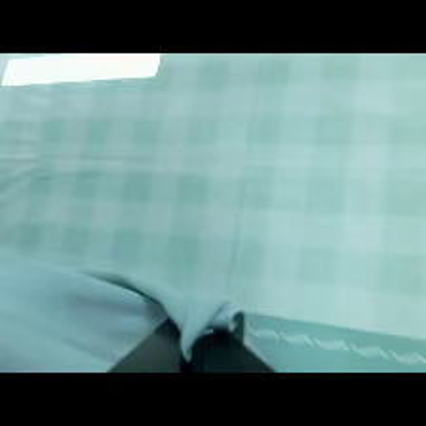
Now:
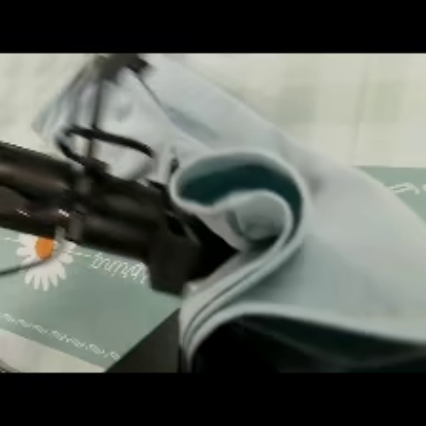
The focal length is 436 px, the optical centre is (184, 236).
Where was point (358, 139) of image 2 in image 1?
[231, 284]
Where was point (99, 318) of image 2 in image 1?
out of view
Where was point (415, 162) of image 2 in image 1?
[273, 307]
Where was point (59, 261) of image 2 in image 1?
out of view
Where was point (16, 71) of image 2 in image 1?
out of view
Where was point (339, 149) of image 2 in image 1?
[217, 290]
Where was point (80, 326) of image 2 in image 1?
out of view
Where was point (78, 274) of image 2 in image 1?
out of view
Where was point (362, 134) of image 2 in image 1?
[234, 280]
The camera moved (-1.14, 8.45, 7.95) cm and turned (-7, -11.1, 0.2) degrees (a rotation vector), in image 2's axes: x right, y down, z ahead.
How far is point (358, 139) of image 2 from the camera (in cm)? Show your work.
Match in image 1: (231, 284)
Lens distortion: small
Corrected for the turn = (231, 284) rotated by (7, 11.1, -0.2) degrees = (319, 231)
Disparity in y = 231 - 139 = 92 px
Pixels from centre = 231 - 236 = -5 px
Depth = (focal length × move down - pixels from centre × move ahead) / disparity = (436 × 8.45 - (-5) × 7.95) / 92 = (3684.2 - (-39.75)) / 92 = 3723.95 / 92 = 40.5 cm
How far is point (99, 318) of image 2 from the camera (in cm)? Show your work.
Match in image 1: out of view, so can't triangulate
Depth by eye ≈ 55.4 cm
